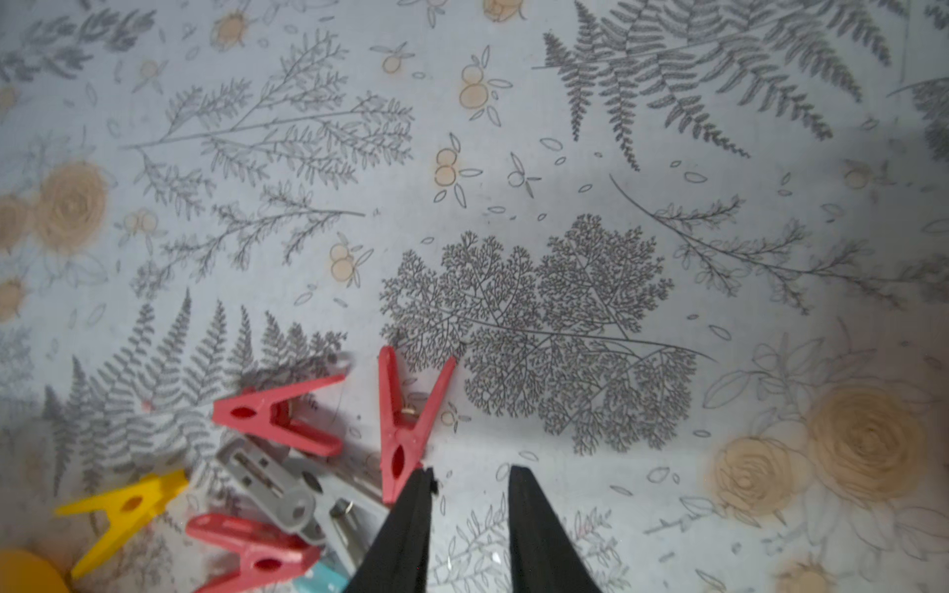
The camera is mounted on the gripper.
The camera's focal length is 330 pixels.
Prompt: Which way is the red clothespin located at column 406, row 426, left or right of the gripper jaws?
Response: left

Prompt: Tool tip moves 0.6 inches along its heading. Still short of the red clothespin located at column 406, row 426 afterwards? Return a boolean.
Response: true

